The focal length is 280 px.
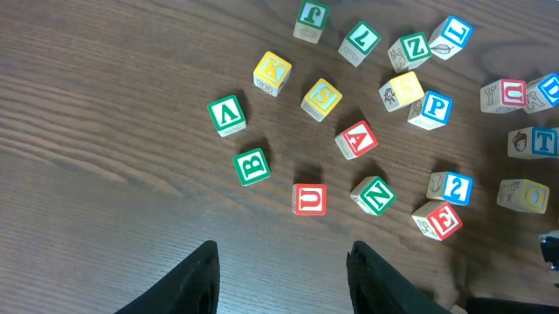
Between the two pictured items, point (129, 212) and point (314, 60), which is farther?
point (314, 60)

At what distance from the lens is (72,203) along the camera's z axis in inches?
11.44

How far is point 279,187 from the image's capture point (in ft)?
1.015

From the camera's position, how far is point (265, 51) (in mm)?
325

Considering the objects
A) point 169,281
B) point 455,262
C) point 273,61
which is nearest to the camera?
point 169,281

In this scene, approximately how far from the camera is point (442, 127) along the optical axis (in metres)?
0.332

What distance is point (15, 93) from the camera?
0.979 ft

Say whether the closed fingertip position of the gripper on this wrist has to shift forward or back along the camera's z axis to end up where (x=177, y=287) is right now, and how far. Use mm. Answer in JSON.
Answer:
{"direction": "back", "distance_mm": 31}

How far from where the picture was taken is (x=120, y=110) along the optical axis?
1.000 ft

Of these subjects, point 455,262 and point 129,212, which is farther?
point 455,262

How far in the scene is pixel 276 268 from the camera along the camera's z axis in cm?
30.0

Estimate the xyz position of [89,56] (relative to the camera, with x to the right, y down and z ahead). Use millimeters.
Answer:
(-211, -112, 309)

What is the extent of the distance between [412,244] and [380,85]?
0.184 metres

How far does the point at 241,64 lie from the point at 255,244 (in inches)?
7.85

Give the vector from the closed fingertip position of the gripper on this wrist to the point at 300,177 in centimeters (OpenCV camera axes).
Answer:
(2.1, -1.2, 21.7)

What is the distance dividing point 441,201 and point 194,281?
29.7cm

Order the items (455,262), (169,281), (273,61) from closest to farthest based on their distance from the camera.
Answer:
(169,281)
(273,61)
(455,262)

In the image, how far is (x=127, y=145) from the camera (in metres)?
0.301

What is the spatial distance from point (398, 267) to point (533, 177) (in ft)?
0.650

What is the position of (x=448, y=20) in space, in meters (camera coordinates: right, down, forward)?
(0.186, -0.154, 0.314)

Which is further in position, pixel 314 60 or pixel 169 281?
pixel 314 60

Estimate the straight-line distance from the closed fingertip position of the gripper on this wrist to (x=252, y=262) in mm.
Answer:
219

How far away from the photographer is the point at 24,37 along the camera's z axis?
1.003ft

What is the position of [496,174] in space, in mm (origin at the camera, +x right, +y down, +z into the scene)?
(253, 20, 331)

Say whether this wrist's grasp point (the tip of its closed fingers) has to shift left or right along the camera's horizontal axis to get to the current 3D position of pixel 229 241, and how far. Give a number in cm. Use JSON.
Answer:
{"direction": "left", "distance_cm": 5.4}

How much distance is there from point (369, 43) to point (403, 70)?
5.8cm

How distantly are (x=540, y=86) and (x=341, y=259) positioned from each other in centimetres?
29.4
